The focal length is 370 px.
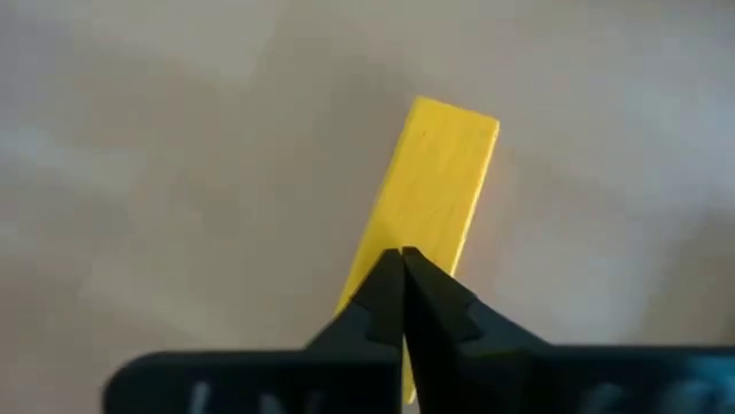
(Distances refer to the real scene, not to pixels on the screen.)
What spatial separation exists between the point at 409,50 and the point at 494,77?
0.097ft

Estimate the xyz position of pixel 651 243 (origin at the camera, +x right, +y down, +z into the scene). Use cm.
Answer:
(8.2, 1.1, 10.4)

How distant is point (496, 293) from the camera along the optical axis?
4.13 inches

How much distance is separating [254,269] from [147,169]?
0.05 metres

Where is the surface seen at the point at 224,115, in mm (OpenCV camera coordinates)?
(-47, -30, 123)

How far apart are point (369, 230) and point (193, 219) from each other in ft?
0.18

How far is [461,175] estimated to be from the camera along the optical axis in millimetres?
108

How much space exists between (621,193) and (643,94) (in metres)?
0.03

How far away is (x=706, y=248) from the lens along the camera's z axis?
0.10 m

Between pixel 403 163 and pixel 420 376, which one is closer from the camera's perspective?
pixel 420 376

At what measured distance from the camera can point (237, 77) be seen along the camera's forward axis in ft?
0.41

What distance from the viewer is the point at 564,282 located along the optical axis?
0.10m

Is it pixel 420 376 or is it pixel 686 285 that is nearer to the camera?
pixel 420 376

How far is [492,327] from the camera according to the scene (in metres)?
0.06

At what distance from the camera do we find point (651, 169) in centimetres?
10.9

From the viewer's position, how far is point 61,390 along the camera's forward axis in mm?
109
